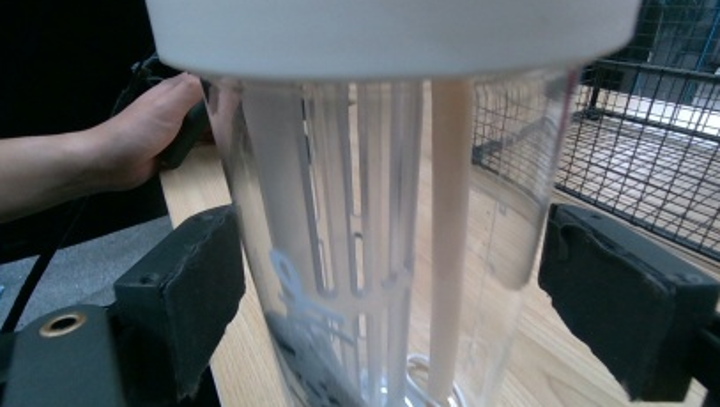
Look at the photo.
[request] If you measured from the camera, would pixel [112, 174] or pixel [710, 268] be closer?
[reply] Pixel [710, 268].
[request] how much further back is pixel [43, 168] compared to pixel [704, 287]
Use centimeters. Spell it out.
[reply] Twenty-four centimetres.
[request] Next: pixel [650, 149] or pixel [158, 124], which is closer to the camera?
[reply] Pixel [158, 124].
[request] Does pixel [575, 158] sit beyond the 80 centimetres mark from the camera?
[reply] No.
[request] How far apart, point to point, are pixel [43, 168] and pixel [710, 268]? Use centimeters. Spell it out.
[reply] Forty-seven centimetres.
